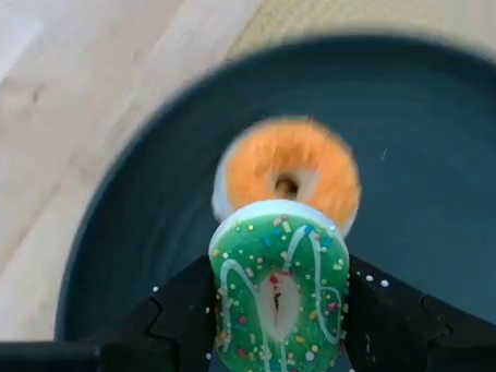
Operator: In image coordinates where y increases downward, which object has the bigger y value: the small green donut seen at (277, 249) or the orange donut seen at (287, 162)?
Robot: the small green donut
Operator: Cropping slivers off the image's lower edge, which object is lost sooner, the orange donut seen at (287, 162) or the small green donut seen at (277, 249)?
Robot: the small green donut
